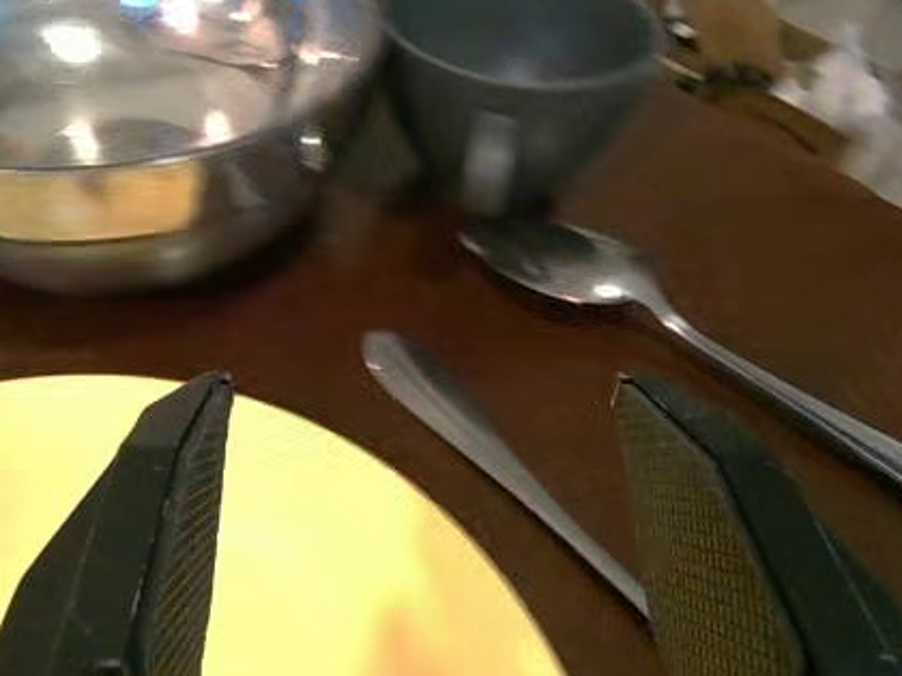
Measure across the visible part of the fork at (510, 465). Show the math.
True span ≈ 9.0 cm
Endpoints: (365, 337), (629, 570)
Apparent span = √((629 - 365)² + (570 - 337)²) = 352 px
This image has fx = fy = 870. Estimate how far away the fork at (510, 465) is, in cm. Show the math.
Distance from the camera = focal length · true span / apparent span = 870 · 9.0 / 352 = 22.2 cm
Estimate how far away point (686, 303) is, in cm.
26.2
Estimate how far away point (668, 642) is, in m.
0.092
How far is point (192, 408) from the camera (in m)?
0.094
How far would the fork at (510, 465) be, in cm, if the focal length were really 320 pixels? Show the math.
Distance from the camera = focal length · true span / apparent span = 320 · 9.0 / 352 = 8.2 cm
